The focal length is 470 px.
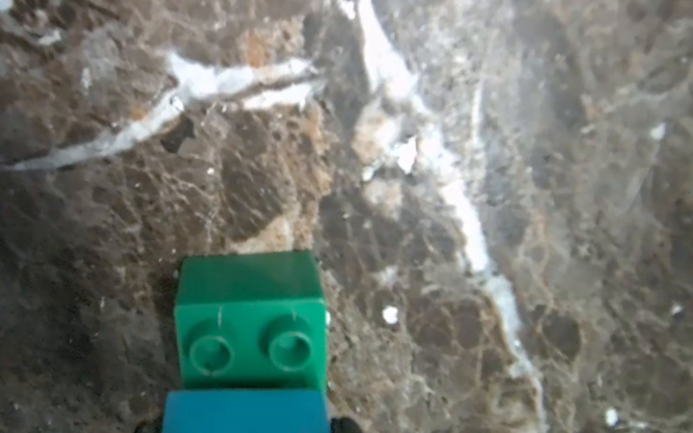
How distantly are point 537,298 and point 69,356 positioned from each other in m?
0.121

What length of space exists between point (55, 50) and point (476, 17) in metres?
0.087

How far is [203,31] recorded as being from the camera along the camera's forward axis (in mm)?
90

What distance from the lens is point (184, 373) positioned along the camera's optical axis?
9.8 centimetres

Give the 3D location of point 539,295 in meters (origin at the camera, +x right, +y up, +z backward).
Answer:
(0.046, -0.017, -0.134)

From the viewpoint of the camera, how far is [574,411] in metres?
0.153

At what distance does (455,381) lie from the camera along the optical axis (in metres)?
0.141

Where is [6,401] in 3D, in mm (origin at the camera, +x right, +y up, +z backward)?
(-92, -48, -116)

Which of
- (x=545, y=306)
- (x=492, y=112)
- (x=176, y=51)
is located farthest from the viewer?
(x=545, y=306)

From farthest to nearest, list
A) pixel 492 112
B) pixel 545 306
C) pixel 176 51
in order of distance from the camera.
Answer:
pixel 545 306, pixel 492 112, pixel 176 51

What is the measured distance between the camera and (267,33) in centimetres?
9.4

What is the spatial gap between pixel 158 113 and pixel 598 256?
11.0cm

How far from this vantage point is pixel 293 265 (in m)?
0.108

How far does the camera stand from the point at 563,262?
131mm

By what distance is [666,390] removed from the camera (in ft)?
0.509

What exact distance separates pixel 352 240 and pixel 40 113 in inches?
3.01

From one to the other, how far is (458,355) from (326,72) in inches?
3.12

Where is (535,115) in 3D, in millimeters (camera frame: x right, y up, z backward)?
(39, 21, -114)

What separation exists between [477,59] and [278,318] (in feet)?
0.215

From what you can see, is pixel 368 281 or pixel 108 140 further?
pixel 368 281

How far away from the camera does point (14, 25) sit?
0.081 meters

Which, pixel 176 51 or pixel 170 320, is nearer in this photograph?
pixel 176 51

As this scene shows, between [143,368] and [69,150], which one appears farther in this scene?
[143,368]
